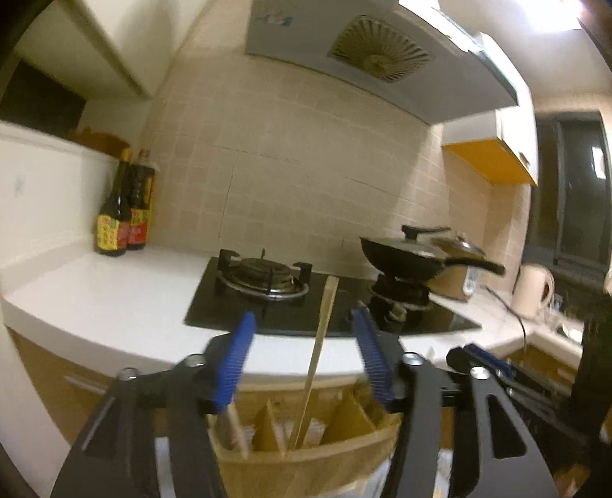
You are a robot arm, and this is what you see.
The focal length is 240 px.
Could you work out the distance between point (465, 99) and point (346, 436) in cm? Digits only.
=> 101.7
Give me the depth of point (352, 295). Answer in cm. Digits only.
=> 60.6
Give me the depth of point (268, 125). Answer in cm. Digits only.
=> 73.7
